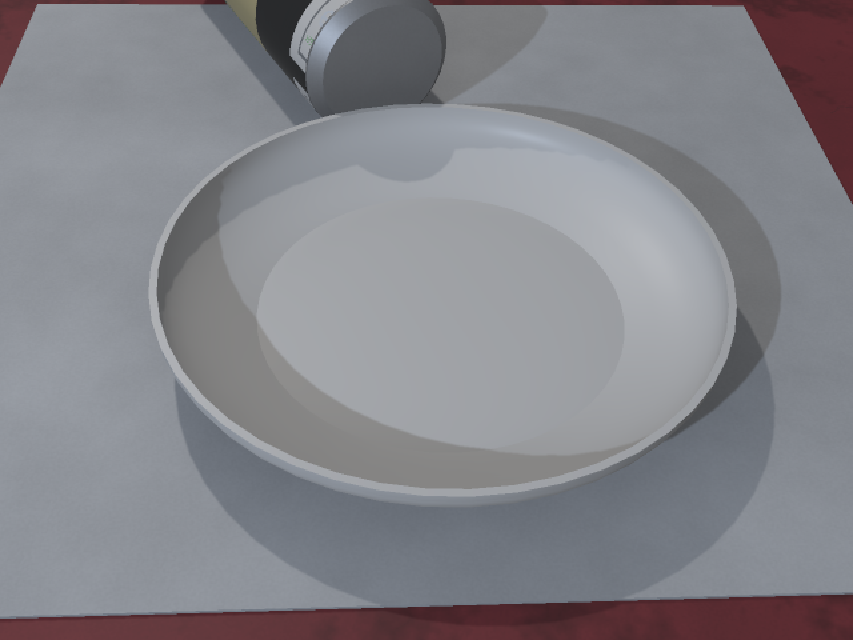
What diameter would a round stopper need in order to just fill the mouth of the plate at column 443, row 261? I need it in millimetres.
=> 156
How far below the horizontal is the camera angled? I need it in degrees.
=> 44
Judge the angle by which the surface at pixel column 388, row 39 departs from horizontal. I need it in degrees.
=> 90
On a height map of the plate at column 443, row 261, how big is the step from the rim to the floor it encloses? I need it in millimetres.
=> 18
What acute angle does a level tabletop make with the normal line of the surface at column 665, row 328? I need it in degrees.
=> 68
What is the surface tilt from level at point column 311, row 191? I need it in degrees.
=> 22
